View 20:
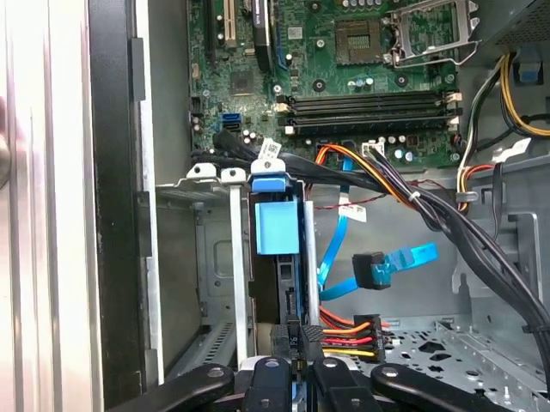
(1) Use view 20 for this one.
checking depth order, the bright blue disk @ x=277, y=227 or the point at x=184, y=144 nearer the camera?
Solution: the bright blue disk @ x=277, y=227
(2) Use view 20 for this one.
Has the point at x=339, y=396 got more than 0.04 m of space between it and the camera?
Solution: yes
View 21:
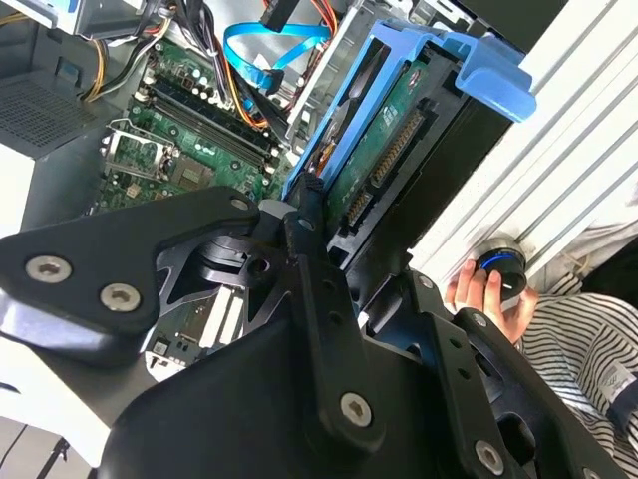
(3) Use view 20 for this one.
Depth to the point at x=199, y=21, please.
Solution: 0.320 m
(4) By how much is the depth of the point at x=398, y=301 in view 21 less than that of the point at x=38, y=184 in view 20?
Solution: 0.223 m
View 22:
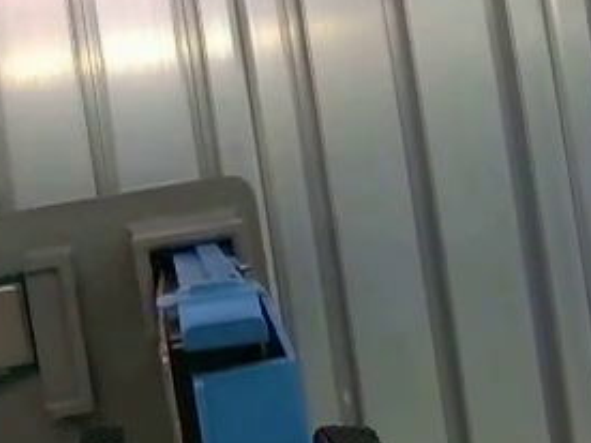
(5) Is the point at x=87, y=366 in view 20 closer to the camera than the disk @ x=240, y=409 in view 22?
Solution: no
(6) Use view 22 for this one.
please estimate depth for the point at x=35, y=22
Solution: 0.311 m
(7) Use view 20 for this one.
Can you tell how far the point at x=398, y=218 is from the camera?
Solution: 0.326 m
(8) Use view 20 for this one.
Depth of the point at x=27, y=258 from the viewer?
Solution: 0.344 m
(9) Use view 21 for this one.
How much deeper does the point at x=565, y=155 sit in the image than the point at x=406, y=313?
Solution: 0.333 m
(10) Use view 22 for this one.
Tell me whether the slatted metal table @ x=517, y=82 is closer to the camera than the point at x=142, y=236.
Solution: no
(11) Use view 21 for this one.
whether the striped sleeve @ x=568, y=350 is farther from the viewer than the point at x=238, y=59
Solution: yes
